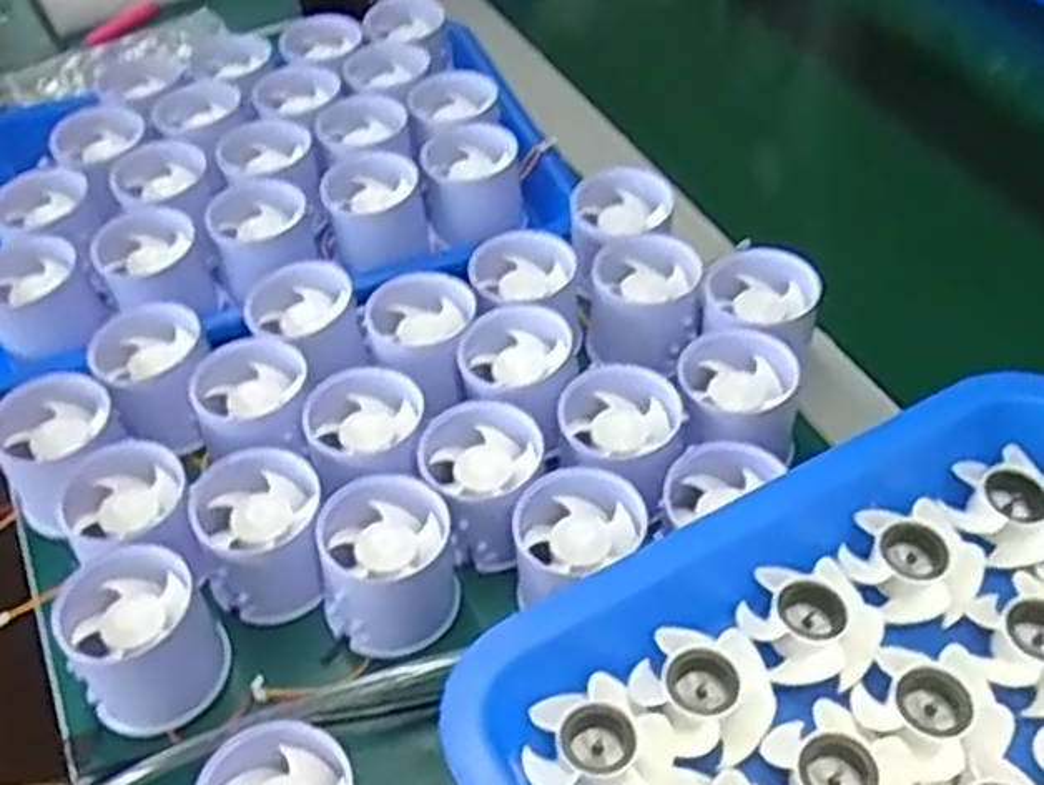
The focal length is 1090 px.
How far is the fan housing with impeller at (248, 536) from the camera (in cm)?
45.5
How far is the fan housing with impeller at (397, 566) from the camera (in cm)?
44.0
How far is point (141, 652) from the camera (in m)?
0.401
